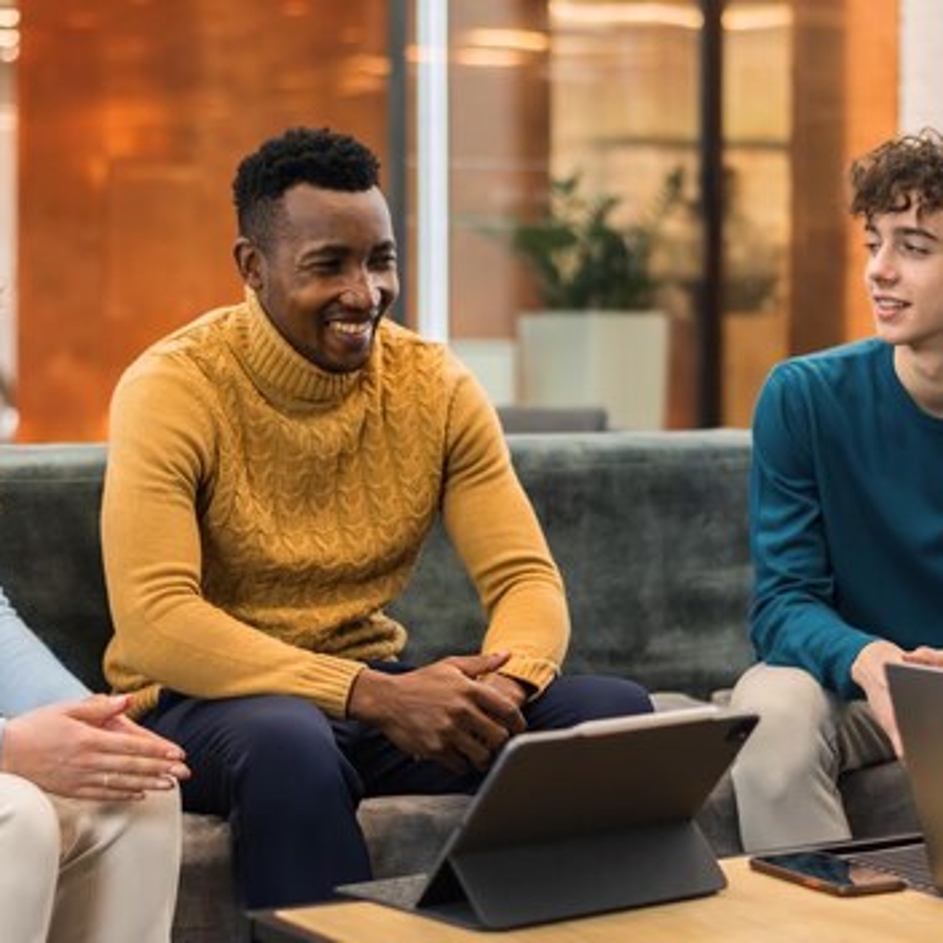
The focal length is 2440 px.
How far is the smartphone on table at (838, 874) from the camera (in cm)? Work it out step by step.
Opposite edges: (751, 859), (906, 887)
True size ~ 14.4 cm
Size in the image = sqrt((906 - 751)**2 + (887 - 859)**2) = 158 px
Distance = focal length * true size / size in the image = 2440 * 14.4 / 158 = 222.4 cm
